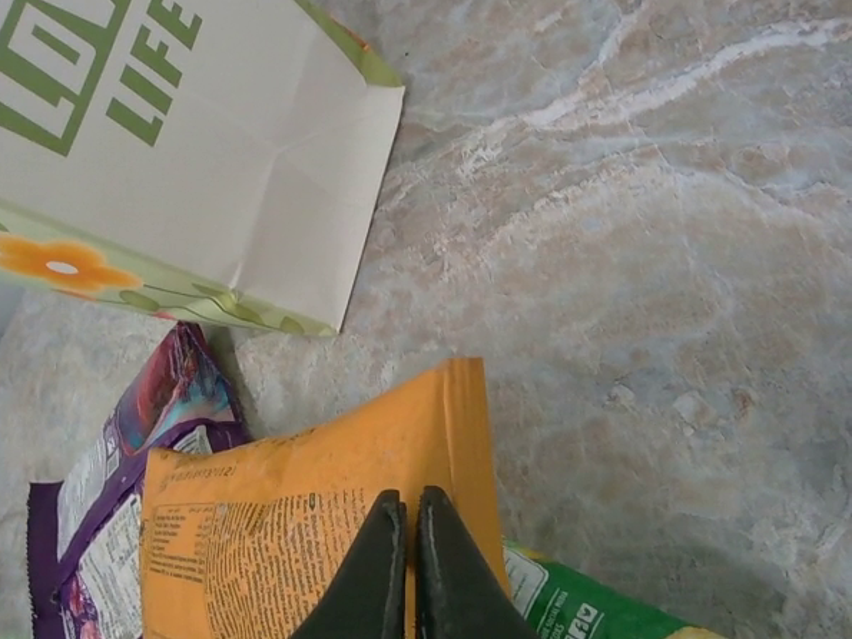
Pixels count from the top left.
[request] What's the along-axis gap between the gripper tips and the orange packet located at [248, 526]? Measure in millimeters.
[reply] 22 mm.
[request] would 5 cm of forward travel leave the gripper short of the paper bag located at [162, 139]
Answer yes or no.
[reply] Yes.
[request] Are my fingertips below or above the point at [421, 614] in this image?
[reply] Above.
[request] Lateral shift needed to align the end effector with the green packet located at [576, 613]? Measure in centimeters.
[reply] Right 3.5 cm.
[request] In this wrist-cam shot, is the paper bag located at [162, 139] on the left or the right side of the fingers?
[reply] Left.
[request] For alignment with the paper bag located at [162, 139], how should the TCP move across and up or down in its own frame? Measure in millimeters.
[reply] Left 76 mm and up 46 mm.
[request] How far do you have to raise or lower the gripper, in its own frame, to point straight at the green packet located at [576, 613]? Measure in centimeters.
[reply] Down 3.6 cm.
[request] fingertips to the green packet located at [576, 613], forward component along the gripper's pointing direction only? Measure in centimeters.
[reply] 0.8 cm.
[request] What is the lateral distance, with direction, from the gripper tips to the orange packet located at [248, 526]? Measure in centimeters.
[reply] Left 3.7 cm.
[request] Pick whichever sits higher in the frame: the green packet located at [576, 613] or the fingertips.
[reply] The fingertips.
